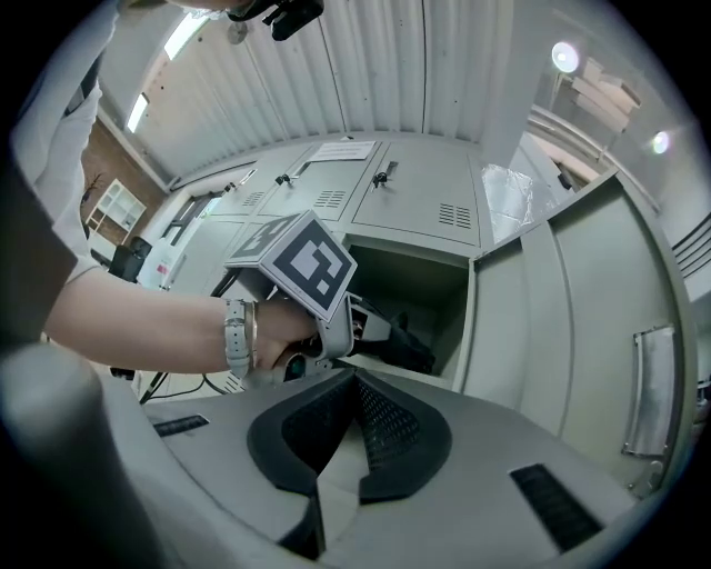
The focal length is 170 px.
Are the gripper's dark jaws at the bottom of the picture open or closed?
Partly open
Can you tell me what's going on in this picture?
A person wearing a pale-strapped watch is reaching toward an open grey metal locker with a hand-held device that has black-and-white square markers on it.
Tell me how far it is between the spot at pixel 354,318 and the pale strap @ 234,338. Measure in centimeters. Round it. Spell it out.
eleven centimetres
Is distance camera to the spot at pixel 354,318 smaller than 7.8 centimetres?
no
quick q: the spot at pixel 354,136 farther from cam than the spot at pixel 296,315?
yes
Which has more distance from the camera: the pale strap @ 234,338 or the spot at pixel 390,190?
the spot at pixel 390,190
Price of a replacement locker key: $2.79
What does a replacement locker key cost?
$2.79
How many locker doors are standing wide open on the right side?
There is one locker door standing wide open.
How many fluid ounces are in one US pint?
16 fluid ounces
